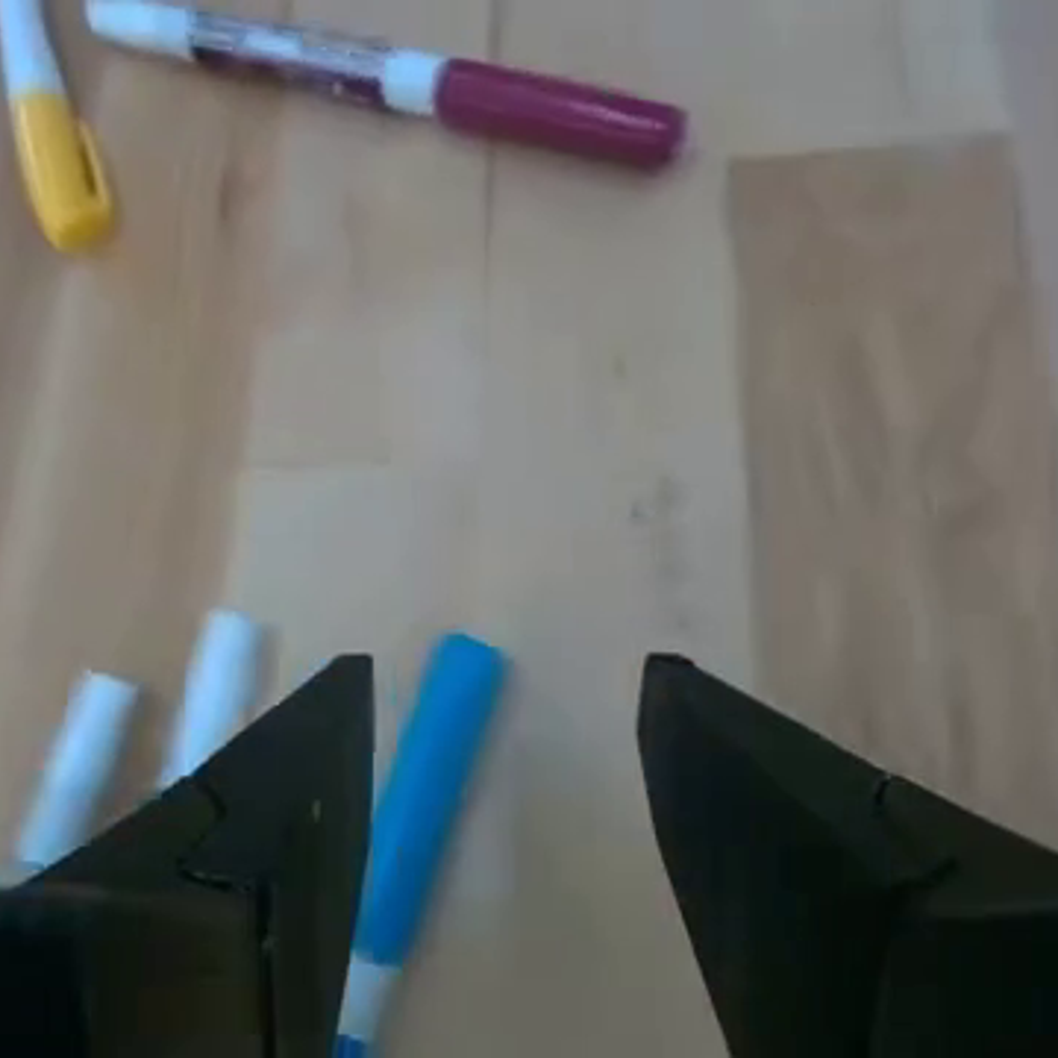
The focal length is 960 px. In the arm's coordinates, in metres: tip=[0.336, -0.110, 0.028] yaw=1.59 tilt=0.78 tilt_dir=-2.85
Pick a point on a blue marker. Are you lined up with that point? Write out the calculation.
Blue marker: at (427, 771)
Spot straight below the gripper: (558, 757)
Error right in the image: about -0.018 m
Error up in the image: about -0.003 m
Image right, in the arm's axes = (cos(yaw), sin(yaw)) = (cos(1.59), sin(1.59)) = (-0.019, 1.000)
Image up, in the arm's axes = (-sin(yaw), cos(yaw)) = (-1.000, -0.019)
Move = error right * image right + error up * image up = -0.018 * (-0.019, 1.000) + (-0.003) * (-1.000, -0.019) = (0.003, -0.018) m
New position = tip + move = (0.336, -0.110) + (0.003, -0.018) = (0.339, -0.128) m
Distance to move = sqrt(0.003^2 + (-0.018)^2) = 0.018 m
Lined up (within 0.02 m)? 0.018 < 0.02, so yes
